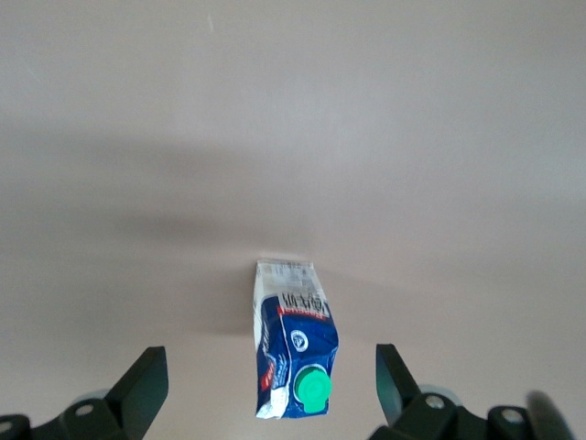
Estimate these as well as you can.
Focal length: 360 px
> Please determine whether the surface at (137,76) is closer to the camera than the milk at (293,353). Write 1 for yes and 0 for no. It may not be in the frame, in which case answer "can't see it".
0
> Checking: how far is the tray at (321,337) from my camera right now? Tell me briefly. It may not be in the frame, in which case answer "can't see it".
can't see it
